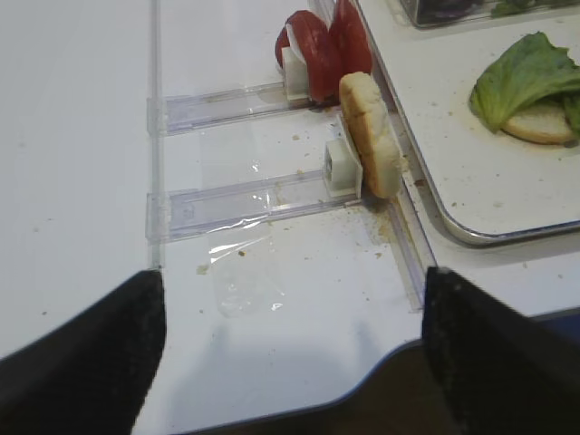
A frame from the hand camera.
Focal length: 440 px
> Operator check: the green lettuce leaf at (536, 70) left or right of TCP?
Confirmed: right.
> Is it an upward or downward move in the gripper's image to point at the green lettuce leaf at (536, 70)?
Shift up, then it points at the green lettuce leaf at (536, 70).
